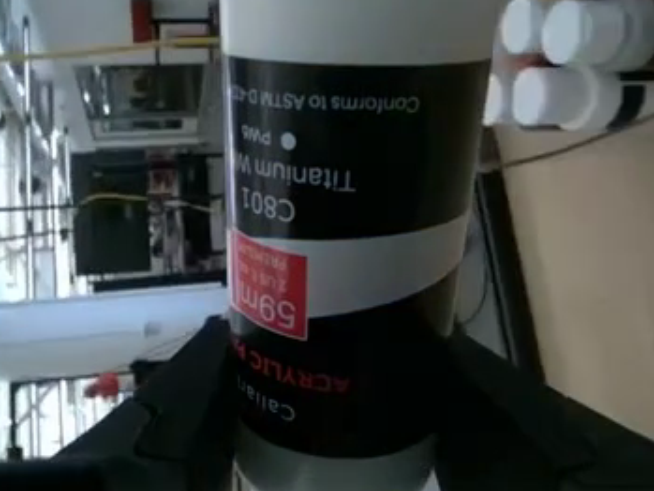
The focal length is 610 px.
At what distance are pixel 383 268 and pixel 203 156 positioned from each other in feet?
10.039

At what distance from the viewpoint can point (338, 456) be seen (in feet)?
0.232

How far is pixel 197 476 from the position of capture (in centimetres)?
6.2

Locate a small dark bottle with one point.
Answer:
(353, 250)

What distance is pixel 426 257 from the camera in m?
0.066

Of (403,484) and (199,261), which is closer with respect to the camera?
(403,484)

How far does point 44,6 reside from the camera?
18.363 ft

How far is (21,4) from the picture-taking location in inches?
217.34

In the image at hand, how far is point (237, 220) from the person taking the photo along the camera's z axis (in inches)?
2.65

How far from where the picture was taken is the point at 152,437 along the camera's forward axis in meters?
0.064

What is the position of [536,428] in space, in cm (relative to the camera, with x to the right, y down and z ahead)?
(2.3, 2.0, 7.0)

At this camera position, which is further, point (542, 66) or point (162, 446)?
point (542, 66)

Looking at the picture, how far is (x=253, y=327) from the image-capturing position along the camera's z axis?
0.229ft

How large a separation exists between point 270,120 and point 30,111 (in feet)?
17.288

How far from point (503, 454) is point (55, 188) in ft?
16.824

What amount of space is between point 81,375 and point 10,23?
12.253ft

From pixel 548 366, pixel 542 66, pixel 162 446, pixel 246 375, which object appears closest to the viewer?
pixel 162 446

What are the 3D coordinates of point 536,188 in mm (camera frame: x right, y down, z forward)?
(153, -42, 461)
